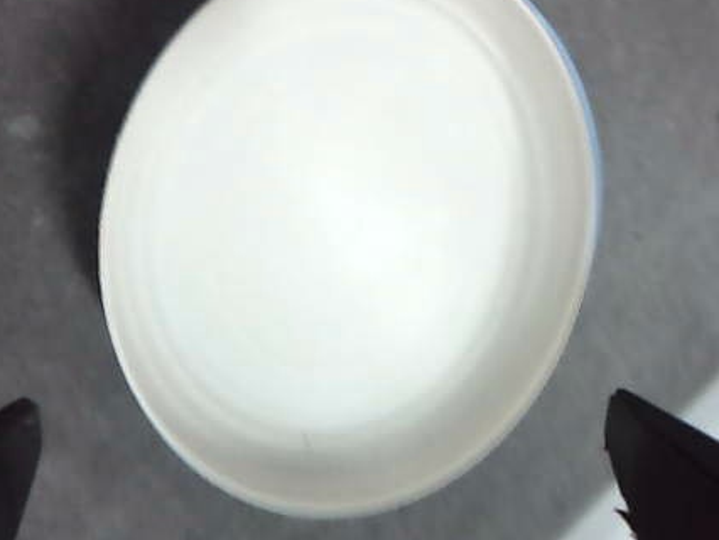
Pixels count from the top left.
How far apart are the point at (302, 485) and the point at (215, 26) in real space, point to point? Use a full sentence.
The Euclidean distance from the point at (302, 485) to the point at (215, 26) measures 16.9 centimeters.
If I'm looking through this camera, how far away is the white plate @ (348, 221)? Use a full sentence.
In this image, the depth of the white plate @ (348, 221) is roughly 28.9 centimeters.
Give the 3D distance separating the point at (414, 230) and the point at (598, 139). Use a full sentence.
The point at (598, 139) lies at a distance from the point at (414, 230) of about 10.8 centimeters.
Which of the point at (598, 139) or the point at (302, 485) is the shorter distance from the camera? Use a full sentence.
Of the point at (598, 139) and the point at (302, 485), nearest the camera position is the point at (302, 485).
